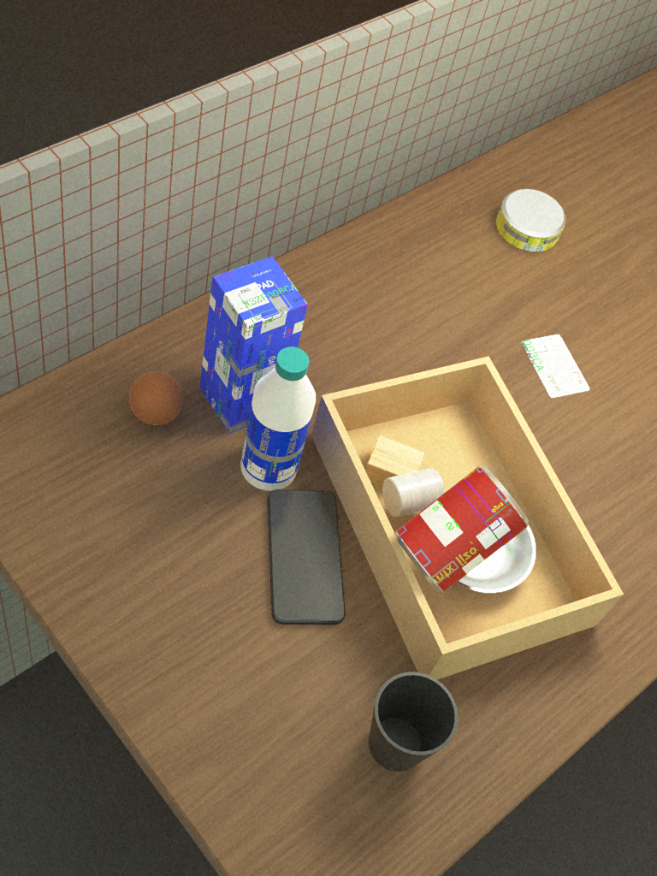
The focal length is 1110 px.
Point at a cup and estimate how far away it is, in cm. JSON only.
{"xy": [411, 720], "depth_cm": 103.8}
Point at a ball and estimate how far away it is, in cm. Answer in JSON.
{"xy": [156, 398], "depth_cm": 114.0}
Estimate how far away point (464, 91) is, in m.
1.483
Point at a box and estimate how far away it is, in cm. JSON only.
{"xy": [247, 335], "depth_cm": 105.4}
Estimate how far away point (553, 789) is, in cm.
197.3
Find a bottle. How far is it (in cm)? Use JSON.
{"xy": [278, 423], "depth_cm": 105.8}
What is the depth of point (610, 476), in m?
1.246
